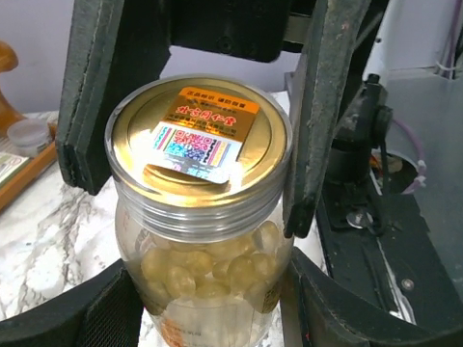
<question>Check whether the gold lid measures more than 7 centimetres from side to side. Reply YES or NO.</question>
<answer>NO.</answer>
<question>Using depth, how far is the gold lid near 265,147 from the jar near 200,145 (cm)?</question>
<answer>Approximately 1.3 centimetres.</answer>
